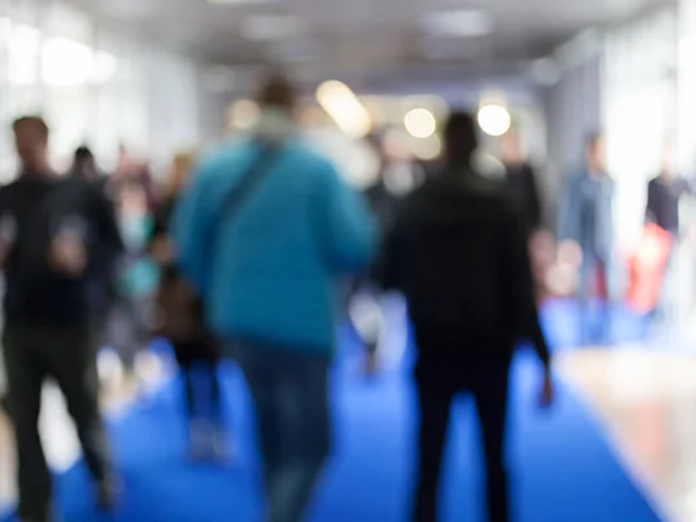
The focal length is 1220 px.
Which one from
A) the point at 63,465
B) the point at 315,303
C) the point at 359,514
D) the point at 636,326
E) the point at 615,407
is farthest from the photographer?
the point at 636,326

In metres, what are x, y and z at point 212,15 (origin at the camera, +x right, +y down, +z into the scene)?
(-1.53, -2.78, 13.77)

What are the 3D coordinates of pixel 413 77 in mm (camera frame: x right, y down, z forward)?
(1133, -3185, 21199)

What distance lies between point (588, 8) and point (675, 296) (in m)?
3.49

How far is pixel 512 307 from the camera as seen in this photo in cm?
375

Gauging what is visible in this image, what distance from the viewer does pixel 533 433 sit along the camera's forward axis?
7018 mm

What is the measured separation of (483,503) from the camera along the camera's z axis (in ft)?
12.4

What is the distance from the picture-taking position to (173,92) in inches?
689

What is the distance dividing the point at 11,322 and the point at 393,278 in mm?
1428

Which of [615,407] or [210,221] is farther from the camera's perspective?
[615,407]

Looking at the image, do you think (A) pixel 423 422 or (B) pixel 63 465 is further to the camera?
(B) pixel 63 465

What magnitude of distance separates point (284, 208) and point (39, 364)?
1.36 metres

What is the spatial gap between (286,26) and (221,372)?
23.3ft

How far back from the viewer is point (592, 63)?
16.4 metres

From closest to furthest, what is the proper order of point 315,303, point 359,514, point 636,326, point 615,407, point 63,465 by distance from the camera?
1. point 315,303
2. point 359,514
3. point 63,465
4. point 615,407
5. point 636,326

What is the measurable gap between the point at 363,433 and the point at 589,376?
2.66 m

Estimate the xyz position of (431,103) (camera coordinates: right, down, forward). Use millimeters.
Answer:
(1533, -2886, 22405)

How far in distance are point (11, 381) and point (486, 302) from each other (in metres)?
1.78

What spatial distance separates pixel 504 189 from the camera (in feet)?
12.7

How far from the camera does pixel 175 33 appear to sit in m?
15.6

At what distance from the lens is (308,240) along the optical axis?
3591 millimetres

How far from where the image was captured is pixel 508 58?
20.1 m

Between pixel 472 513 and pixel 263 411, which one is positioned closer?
pixel 263 411
